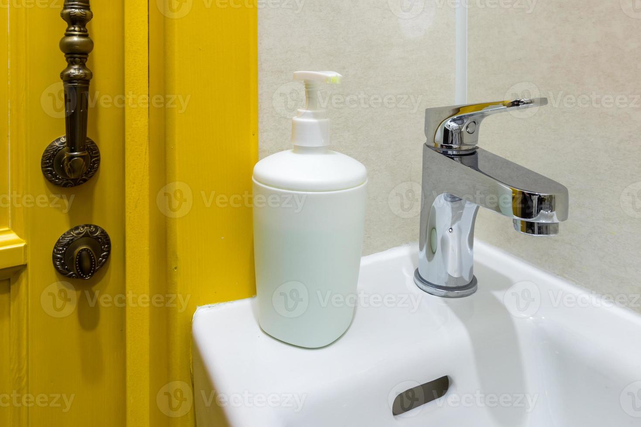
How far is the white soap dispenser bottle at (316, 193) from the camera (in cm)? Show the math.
Edge pixels: (309, 71), (309, 347)
Physical size ~ 24.0 cm
Size in the image = 347 - 71 = 276 px
Focal length ~ 420 px
Distance from the camera = focal length * physical size / size in the image = 420 * 24.0 / 276 = 36.5 cm
